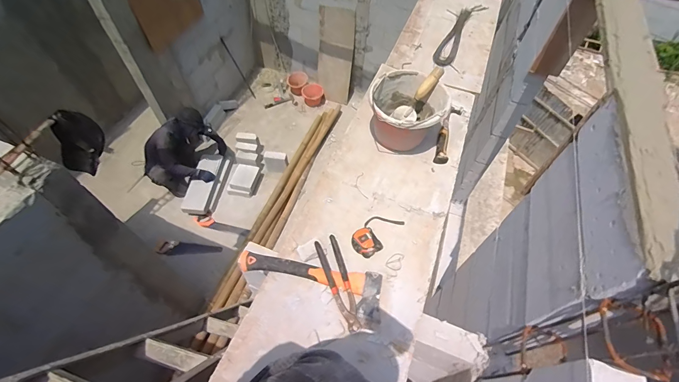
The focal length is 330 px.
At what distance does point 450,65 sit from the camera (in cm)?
135.1

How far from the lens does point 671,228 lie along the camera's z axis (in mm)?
460

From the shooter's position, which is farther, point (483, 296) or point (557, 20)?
point (557, 20)

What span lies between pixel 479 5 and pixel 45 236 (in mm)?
2095

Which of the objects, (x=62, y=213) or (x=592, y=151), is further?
(x=62, y=213)

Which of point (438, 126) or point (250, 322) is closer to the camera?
point (250, 322)

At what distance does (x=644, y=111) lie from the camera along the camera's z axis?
23.47 inches

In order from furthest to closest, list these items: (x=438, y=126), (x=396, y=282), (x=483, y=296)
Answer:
(x=438, y=126)
(x=483, y=296)
(x=396, y=282)

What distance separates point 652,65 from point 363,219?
0.71m

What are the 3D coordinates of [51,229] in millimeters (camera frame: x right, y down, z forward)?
(-1052, 142, 1204)

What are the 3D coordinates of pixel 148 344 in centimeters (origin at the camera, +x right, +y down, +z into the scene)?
(-77.2, 62.2, 133.5)

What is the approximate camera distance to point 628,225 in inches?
19.36

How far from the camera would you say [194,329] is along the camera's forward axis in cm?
178.2

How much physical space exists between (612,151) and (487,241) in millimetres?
617

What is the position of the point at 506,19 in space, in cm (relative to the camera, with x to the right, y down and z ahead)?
(121.1, -124.1, 239.1)

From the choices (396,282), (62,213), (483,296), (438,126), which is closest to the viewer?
(396,282)

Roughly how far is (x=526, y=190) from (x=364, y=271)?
20.18 inches

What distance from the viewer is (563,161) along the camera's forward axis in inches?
30.11

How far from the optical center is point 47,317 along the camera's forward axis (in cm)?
136.1

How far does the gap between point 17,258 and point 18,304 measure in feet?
0.67

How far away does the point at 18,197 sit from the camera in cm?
115.9

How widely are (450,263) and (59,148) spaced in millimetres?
1909

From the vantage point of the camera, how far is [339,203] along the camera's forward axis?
93.1 cm
